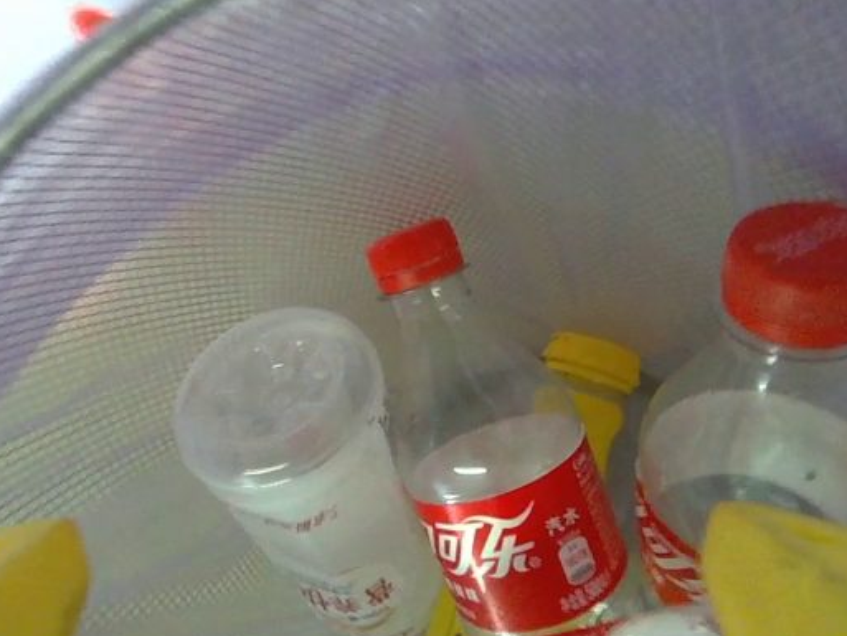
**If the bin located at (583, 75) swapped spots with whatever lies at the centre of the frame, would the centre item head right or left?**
right

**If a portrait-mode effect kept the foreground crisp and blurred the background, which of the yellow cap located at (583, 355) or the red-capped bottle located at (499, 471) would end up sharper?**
the red-capped bottle

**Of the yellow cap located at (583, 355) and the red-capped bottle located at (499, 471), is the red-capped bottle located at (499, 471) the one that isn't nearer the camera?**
no

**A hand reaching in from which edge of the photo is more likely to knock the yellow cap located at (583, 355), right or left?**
right

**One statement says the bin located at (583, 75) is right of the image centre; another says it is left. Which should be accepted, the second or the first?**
the first

